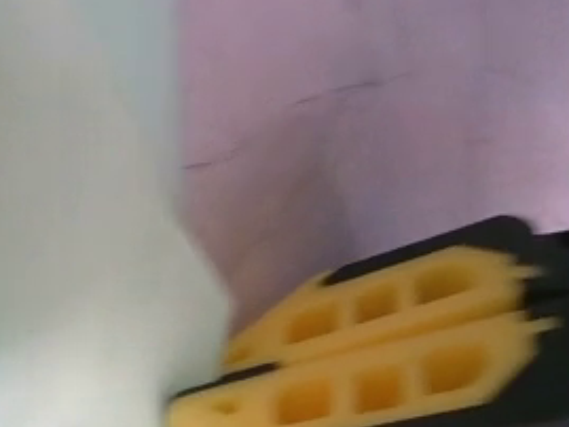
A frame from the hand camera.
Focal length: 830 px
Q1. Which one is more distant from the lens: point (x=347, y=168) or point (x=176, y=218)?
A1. point (x=347, y=168)

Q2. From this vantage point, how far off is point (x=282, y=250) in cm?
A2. 16.6

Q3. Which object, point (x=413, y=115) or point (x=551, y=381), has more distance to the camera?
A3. point (x=413, y=115)

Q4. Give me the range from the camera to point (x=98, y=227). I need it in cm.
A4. 13.3

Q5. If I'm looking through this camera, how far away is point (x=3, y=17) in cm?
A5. 11.7

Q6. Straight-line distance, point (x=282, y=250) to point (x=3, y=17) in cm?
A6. 7.3

